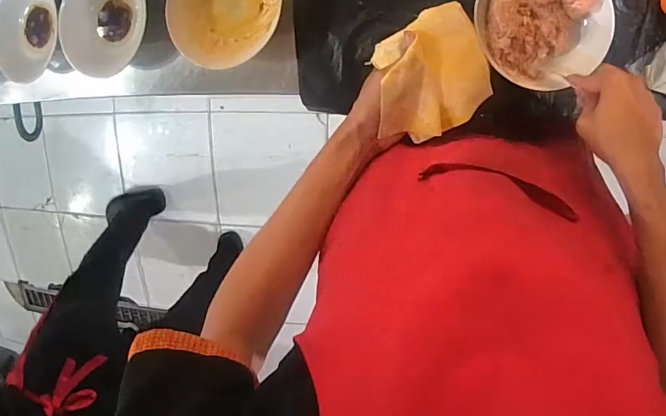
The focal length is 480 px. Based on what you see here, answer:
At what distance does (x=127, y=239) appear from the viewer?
1457mm

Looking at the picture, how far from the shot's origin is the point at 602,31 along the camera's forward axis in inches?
18.89

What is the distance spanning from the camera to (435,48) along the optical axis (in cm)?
49.5

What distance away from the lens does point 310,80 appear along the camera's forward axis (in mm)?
614

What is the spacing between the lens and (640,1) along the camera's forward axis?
1.604 ft

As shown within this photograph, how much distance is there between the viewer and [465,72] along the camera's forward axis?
1.663 ft

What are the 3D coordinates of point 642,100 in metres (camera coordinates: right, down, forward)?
(0.300, -0.109, 0.394)

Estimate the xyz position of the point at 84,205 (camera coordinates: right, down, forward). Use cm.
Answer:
(-101.6, -0.4, 175.7)

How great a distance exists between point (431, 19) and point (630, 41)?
28.4cm

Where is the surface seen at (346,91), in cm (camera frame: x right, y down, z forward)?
(1.4, -15.1, 61.7)

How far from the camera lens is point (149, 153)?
5.410ft

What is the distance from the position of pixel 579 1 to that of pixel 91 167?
1764 millimetres

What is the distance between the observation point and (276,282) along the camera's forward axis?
478mm

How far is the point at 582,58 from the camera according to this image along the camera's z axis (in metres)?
0.503

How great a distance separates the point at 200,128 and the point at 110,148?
0.413 m

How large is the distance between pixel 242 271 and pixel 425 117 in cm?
25.5
